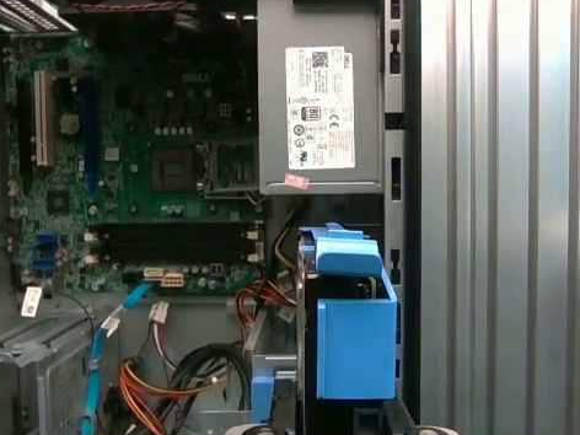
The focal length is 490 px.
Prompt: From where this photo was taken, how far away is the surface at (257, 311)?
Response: 43.8 cm.

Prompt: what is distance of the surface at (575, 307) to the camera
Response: 46.4 cm.

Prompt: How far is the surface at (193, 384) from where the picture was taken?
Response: 42.8 cm.

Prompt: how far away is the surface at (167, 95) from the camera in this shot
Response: 44.6 cm.

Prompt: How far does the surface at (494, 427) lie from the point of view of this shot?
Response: 47.4 cm.

